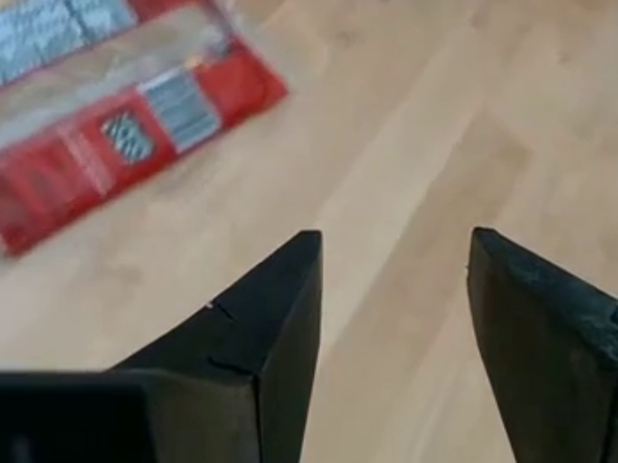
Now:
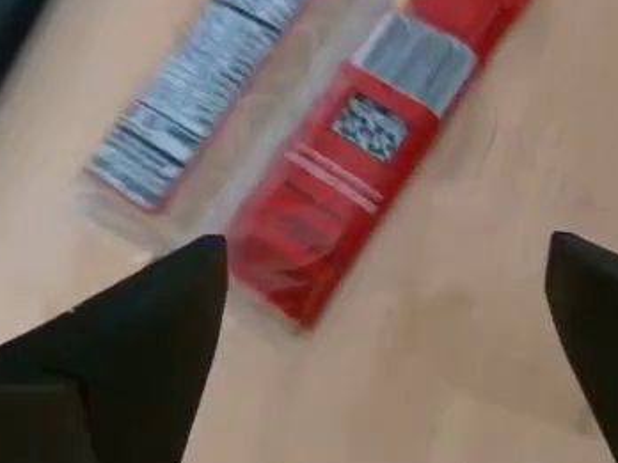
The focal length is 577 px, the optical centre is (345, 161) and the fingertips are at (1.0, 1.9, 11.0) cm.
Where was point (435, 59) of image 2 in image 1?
[194, 114]
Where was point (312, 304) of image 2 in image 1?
[25, 241]
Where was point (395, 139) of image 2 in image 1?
[141, 153]
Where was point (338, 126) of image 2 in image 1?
[106, 126]
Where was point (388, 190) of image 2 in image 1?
[119, 185]
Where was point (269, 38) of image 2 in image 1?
[83, 40]
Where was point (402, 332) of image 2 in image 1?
[84, 285]
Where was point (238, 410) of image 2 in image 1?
out of view
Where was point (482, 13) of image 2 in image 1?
[238, 99]
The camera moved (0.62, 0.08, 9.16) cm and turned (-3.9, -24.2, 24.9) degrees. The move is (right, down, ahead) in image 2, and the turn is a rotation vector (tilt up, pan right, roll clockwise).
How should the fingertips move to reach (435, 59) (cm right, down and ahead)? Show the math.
Same point in image 1: (194, 114)
Lens distortion: small
With the camera's turn undone = (194, 114) rotated by (3.9, 24.2, -24.9) degrees = (420, 91)
Disparity in y = 91 − 59 = 32 px
Pixels from centre = 91 − 161 = -70 px
Depth = (focal length × move down − pixels from centre × move ahead) / disparity = (577 × 0.08 − (-70) × 9.16) / 32 = (46.16 − (-641.2)) / 32 = 687.36 / 32 = 21.5 cm
Right of the camera = (x − centre x) × depth / focal length = (435 − 345) × 21.5 / 577 = 3.4 cm
Down from the camera = (y − centre y) × depth / focal length = (59 − 161) × 21.5 / 577 = -3.8 cm
From the fingertips = (right, down, depth) − fingertips = (3.4, -3.8, 21.5) − (1.0, 1.9, 11.0) = (2.4, -5.7, 10.5) cm
Is that point where the fingertips would close? no
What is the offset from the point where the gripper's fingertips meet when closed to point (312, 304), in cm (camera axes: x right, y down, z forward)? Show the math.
Same point in image 1: (25, 241)
Lens distortion: small
With the camera's turn undone = (25, 241) rotated by (3.9, 24.2, -24.9) degrees = (337, 258)
Disparity in y = 258 − 304 = -46 px
Pixels from centre = 258 − 161 = 97 px
Depth = (focal length × move down − pixels from centre × move ahead) / disparity = (577 × 0.08 − 97 × 9.16) / (-46) = (46.16 − 888.52) / (-46) = -842.36 / (-46) = 18.3 cm
Right of the camera = (x − centre x) × depth / focal length = (312 − 345) × 18.3 / 577 = -1.0 cm
Down from the camera = (y − centre y) × depth / focal length = (304 − 161) × 18.3 / 577 = 4.5 cm
From the fingertips = (right, down, depth) − fingertips = (-1.0, 4.5, 18.3) − (1.0, 1.9, 11.0) = (-2.0, 2.6, 7.3) cm
Is that point where the fingertips would close? no
